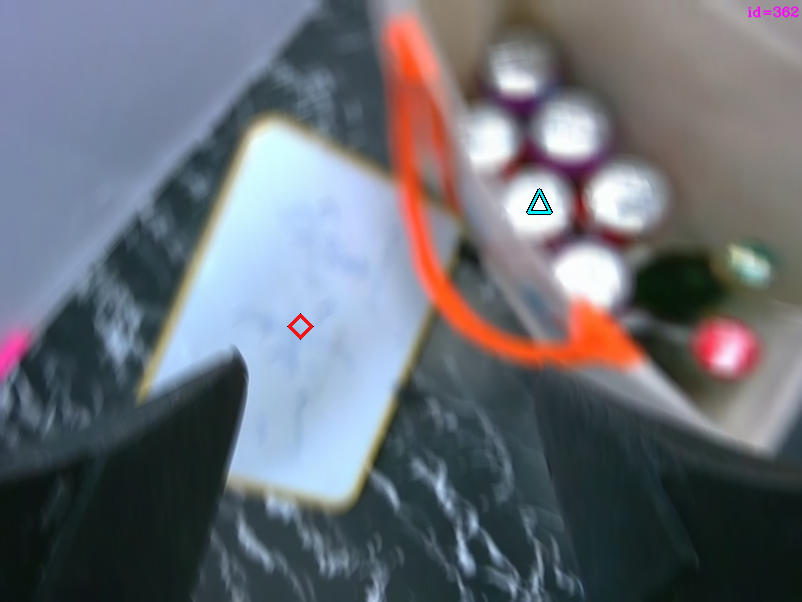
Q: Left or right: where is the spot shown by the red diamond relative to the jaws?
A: Confirmed: left.
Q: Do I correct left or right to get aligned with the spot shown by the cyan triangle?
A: Should be right.
